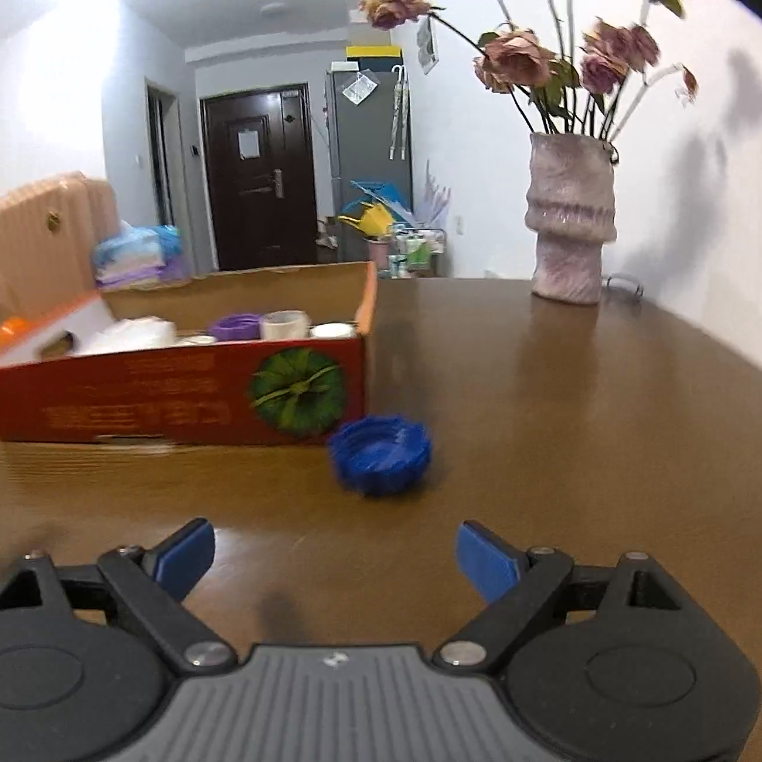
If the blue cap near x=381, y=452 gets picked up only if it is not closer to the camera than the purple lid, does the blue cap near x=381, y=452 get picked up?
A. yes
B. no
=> B
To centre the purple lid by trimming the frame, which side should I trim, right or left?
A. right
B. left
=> A
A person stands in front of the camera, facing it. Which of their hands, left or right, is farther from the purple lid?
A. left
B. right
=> A
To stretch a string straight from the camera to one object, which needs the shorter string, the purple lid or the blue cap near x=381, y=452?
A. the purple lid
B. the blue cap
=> B
